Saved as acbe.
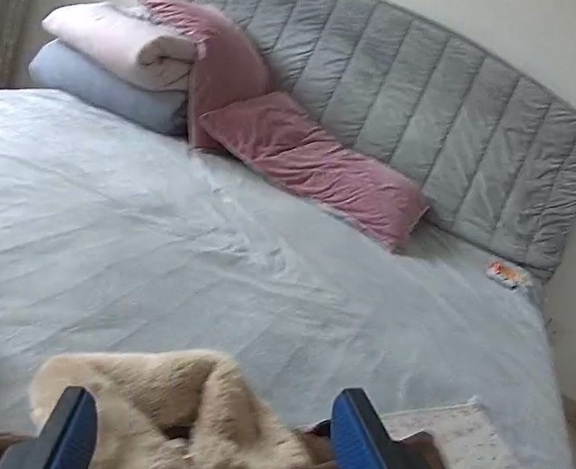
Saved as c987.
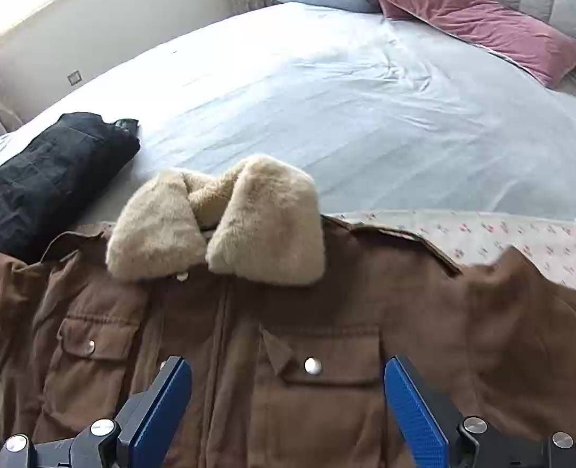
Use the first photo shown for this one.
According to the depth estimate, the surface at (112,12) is 1.46 meters from the camera.
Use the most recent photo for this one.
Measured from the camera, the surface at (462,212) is 0.42 meters away.
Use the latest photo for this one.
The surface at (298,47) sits 0.87 meters from the camera.
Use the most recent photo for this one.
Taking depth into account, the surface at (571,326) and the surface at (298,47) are 0.94 meters apart.
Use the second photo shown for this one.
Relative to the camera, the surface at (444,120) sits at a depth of 0.57 meters.
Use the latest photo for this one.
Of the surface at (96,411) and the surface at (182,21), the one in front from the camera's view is the surface at (96,411).
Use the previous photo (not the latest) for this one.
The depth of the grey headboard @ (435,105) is 1.64 meters.
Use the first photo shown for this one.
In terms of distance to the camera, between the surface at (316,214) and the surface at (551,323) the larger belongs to the surface at (551,323).
